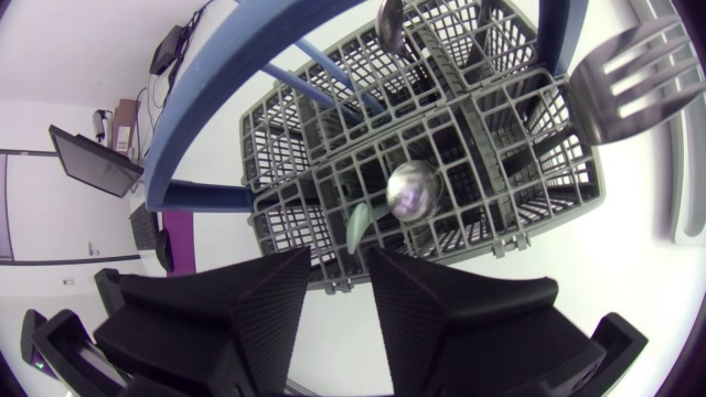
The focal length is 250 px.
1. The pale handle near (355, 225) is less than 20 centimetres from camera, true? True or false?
true
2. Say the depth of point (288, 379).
32.9 centimetres
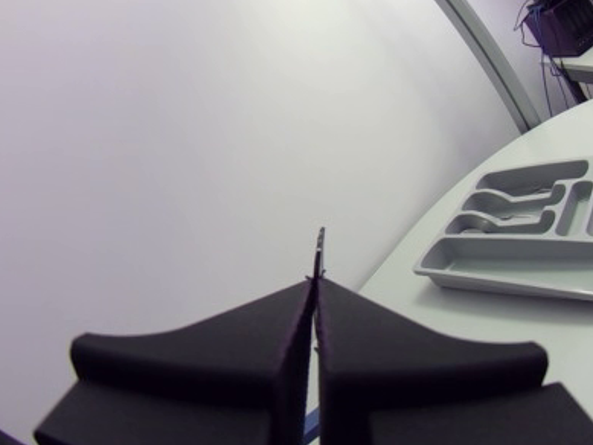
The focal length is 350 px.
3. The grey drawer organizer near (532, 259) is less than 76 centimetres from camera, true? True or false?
true
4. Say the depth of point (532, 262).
43.0 centimetres
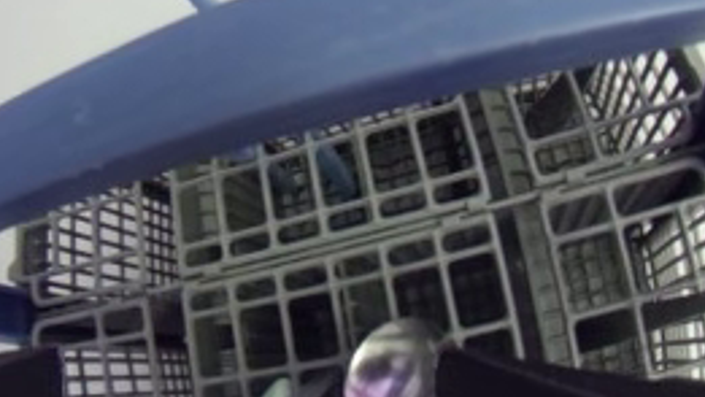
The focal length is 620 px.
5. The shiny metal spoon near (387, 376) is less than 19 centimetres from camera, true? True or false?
true
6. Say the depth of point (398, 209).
16.1 centimetres
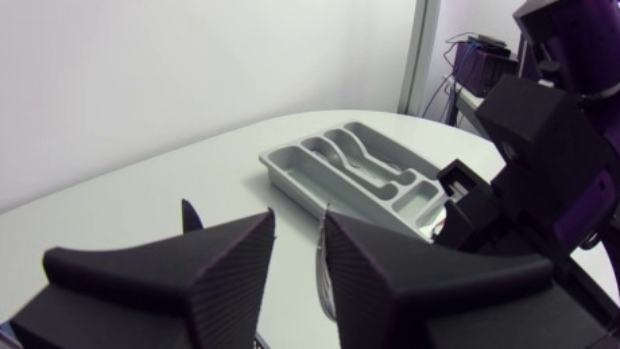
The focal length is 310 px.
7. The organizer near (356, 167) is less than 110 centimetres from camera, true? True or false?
true
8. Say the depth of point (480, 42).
109.5 centimetres
